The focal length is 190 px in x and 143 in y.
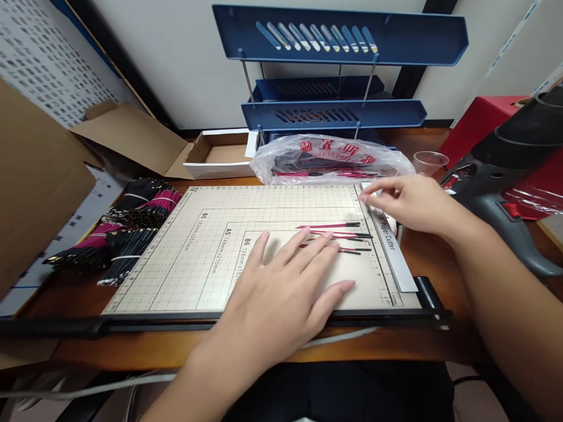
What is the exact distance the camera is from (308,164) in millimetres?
440

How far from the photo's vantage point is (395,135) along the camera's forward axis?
1.914 feet

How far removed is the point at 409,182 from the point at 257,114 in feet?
0.993

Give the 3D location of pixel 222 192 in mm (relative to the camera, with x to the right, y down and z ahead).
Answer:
(-100, -42, 343)

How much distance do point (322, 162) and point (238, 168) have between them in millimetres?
196

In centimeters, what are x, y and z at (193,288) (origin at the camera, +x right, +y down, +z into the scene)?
(-9.6, 11.4, 22.2)

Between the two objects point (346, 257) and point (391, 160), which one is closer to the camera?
point (346, 257)

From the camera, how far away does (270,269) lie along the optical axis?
0.184 metres

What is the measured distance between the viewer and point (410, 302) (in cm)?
17.6

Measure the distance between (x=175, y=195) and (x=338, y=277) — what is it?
0.342 m

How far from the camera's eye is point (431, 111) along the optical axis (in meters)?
0.531

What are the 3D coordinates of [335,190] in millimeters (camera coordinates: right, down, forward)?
(95, -47, 315)

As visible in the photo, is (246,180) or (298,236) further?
(246,180)

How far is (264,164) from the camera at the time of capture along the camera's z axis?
361 millimetres

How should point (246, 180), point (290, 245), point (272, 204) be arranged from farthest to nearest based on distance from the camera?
point (246, 180) → point (272, 204) → point (290, 245)

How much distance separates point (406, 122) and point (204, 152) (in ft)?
1.577

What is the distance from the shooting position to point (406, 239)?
27.0 centimetres

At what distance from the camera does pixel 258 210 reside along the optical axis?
300mm

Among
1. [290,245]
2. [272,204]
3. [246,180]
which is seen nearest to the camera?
[290,245]

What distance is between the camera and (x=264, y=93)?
0.506 meters

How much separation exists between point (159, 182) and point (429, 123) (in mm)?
824

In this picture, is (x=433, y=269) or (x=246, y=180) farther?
(x=246, y=180)

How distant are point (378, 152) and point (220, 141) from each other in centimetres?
45.3
